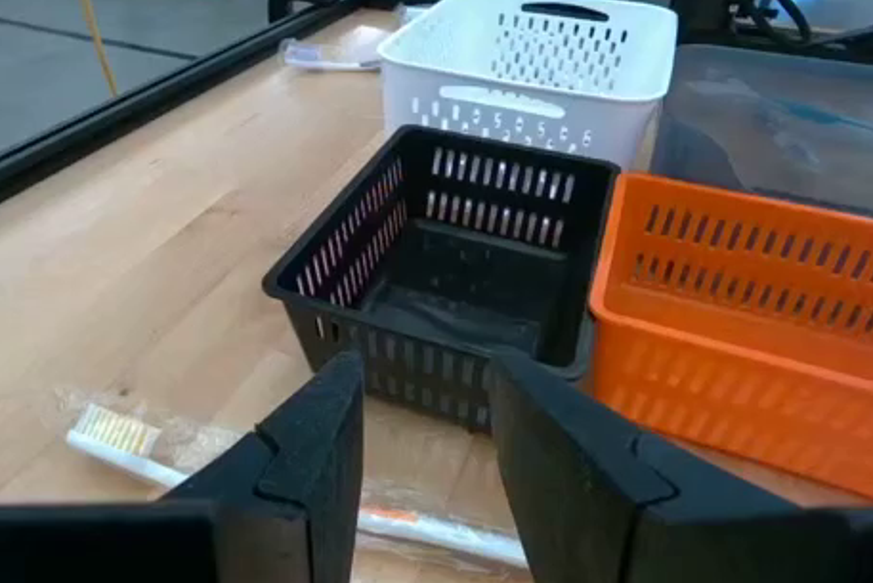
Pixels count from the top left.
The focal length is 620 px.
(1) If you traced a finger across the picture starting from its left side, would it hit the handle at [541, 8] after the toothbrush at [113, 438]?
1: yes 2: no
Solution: 1
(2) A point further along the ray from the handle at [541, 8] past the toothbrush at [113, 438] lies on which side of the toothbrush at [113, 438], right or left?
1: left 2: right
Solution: 1
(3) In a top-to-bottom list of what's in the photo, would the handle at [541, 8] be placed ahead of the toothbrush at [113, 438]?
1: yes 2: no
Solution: 1
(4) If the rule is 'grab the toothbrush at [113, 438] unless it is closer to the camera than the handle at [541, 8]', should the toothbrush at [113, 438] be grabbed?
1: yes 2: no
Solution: 2
